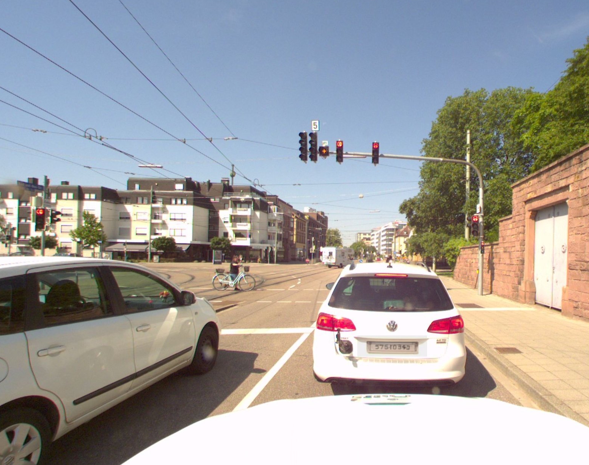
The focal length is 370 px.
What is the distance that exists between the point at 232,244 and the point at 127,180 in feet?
73.6

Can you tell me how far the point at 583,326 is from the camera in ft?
20.3

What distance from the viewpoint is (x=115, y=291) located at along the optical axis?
376cm

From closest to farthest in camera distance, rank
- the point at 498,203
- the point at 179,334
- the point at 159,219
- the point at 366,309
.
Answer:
the point at 366,309
the point at 179,334
the point at 498,203
the point at 159,219

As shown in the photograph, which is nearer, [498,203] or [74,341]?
[74,341]

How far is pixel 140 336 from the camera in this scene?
12.6 ft

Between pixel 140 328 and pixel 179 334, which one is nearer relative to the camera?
pixel 140 328

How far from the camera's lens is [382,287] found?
3691 millimetres

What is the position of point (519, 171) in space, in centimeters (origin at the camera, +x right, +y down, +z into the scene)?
(1413, -385, 2088)

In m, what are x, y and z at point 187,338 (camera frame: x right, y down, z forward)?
(-1.18, 1.24, 4.64)

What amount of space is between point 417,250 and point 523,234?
40444 mm

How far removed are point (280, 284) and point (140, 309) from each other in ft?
56.8

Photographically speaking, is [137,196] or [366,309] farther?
[137,196]

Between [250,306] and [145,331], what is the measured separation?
7938 millimetres

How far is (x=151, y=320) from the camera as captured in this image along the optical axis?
4.01 m

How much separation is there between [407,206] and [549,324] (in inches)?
822

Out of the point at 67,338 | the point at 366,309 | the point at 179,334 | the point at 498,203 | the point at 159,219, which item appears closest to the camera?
the point at 67,338

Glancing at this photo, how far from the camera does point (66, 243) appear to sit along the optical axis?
7119 cm

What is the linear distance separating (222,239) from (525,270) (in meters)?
63.4

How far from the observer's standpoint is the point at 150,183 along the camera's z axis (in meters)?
76.3

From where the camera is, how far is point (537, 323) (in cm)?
679

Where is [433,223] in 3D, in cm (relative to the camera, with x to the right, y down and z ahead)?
(1117, -74, 2778)

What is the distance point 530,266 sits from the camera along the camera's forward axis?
10.1 metres
